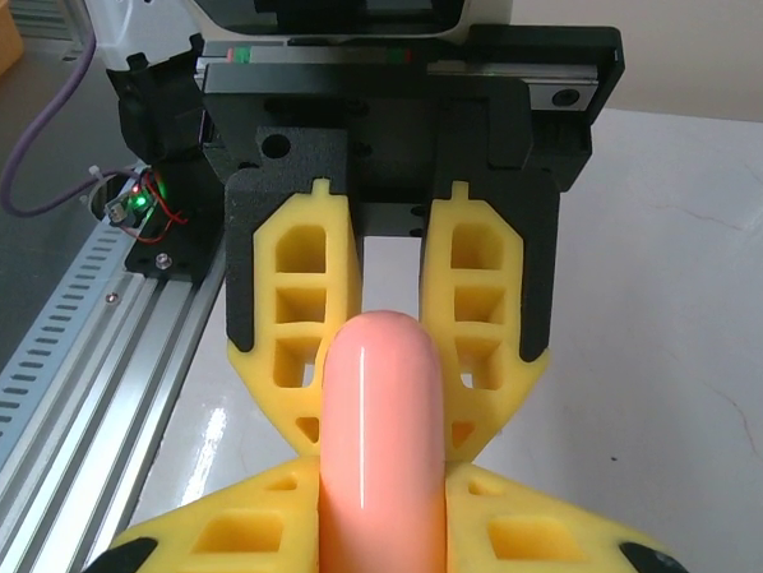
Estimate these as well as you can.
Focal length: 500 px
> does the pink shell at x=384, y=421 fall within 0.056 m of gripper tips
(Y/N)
Y
